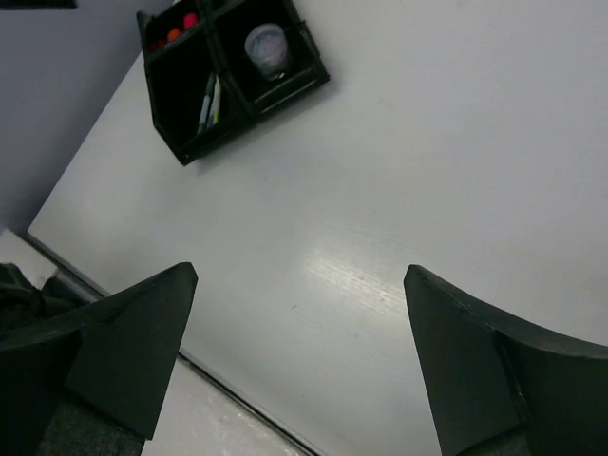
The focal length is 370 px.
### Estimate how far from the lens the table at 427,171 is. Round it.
16 in.

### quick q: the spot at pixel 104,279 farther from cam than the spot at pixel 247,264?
Yes.

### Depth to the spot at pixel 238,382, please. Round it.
16 in.

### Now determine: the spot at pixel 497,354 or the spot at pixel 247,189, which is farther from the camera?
The spot at pixel 247,189.

